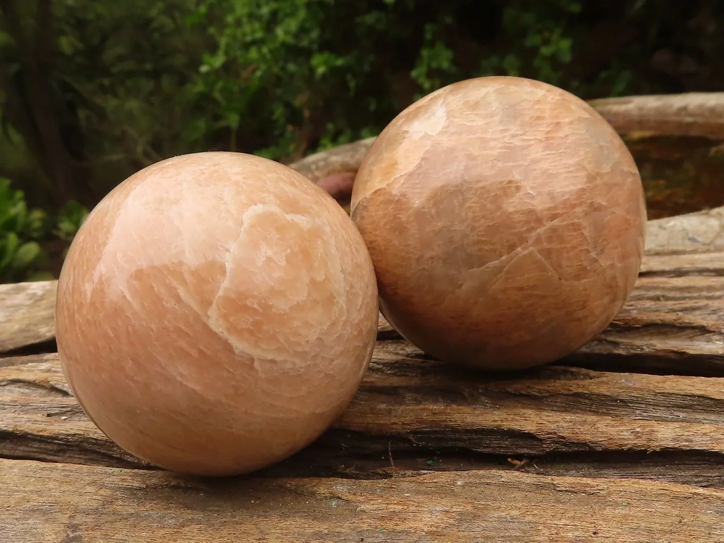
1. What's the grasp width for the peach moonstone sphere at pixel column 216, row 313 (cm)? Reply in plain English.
The width of the peach moonstone sphere at pixel column 216, row 313 is 6.5 centimetres.
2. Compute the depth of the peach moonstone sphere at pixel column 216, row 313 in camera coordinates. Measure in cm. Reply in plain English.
The peach moonstone sphere at pixel column 216, row 313 sits 18.3 centimetres from the camera.
